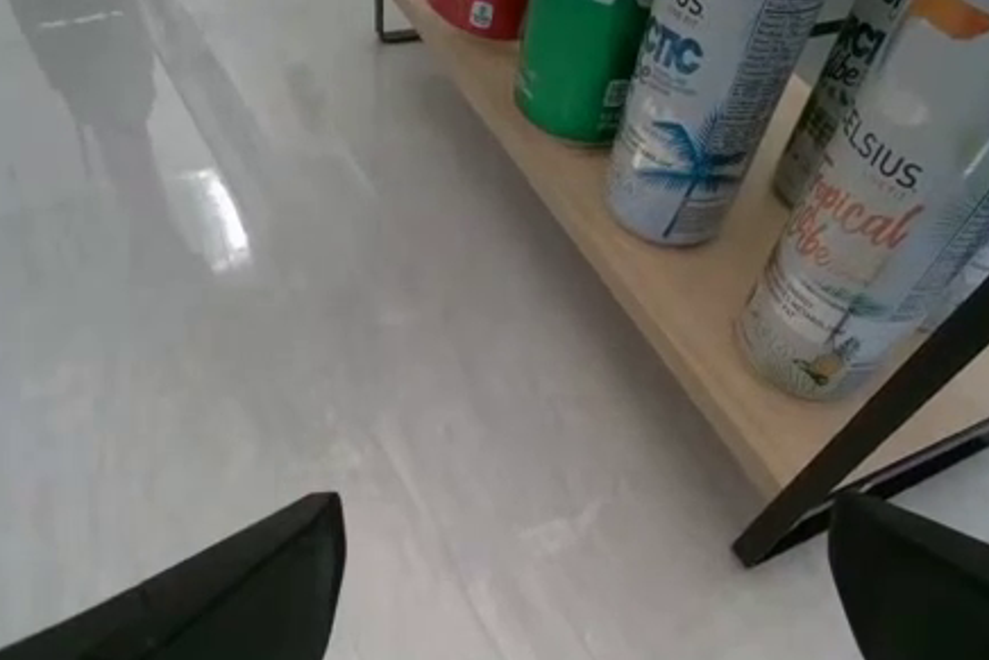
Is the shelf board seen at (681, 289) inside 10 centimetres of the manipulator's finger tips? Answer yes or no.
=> no
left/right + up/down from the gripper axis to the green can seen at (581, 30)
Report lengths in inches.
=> 0.5 inches right; 3.7 inches up
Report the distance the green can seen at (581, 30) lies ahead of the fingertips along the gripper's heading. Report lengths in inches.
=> about 9.9 inches
